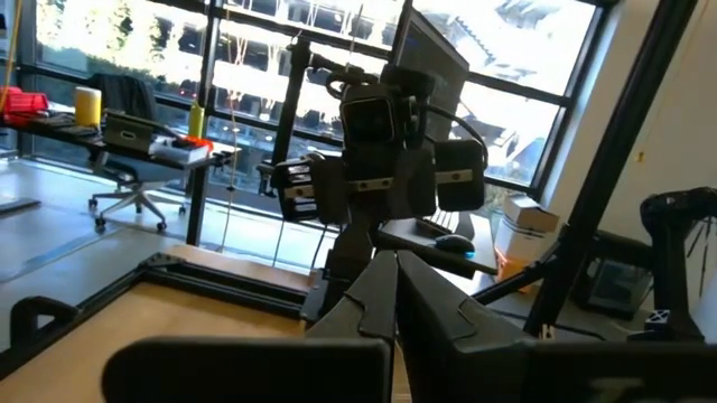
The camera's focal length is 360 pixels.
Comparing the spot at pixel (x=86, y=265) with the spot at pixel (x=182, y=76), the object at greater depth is the spot at pixel (x=182, y=76).
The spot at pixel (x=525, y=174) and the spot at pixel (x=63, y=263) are three hundred fifty-three centimetres apart.
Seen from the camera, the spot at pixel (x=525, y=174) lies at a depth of three hundred thirty centimetres.
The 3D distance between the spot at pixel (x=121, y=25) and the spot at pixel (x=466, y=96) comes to three hundred ten centimetres.
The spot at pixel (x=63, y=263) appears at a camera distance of two hundred eleven centimetres.
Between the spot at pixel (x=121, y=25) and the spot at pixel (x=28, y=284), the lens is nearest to the spot at pixel (x=28, y=284).
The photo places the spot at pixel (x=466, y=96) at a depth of three hundred nineteen centimetres.
